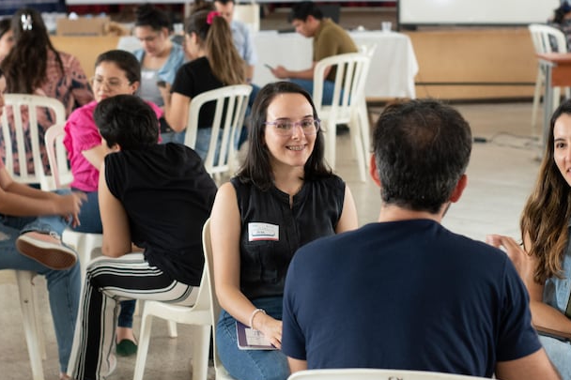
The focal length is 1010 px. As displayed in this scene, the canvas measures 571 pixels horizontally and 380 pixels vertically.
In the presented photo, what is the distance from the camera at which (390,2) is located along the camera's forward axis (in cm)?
1008

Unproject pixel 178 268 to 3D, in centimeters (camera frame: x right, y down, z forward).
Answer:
(-31, 23, 291)

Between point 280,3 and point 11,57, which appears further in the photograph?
point 280,3

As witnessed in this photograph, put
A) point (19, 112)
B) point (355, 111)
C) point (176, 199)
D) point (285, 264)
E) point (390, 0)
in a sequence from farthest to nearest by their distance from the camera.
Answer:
1. point (390, 0)
2. point (355, 111)
3. point (19, 112)
4. point (176, 199)
5. point (285, 264)

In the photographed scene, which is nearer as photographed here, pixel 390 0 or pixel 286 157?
pixel 286 157

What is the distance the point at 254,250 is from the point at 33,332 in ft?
3.76

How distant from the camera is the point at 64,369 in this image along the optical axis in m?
3.22

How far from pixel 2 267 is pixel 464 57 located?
746cm

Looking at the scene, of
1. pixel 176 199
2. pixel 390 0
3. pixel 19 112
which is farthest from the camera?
pixel 390 0

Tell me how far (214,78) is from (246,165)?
218 centimetres

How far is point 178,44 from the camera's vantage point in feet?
18.0

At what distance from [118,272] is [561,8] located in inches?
247

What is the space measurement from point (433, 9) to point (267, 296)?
809 centimetres

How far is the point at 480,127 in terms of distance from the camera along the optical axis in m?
8.63

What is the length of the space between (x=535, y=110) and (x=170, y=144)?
6.01 metres

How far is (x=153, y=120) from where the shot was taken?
3.07m

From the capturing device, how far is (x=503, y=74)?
1002 cm

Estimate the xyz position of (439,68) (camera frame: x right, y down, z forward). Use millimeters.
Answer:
(1514, -1203, 9918)

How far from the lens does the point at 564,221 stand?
233 cm

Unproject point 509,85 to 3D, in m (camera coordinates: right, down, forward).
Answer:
(2.24, -1.04, 10.05)

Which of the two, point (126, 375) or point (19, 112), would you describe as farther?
point (19, 112)

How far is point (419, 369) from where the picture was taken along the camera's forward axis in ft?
5.02

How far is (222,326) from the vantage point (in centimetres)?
244
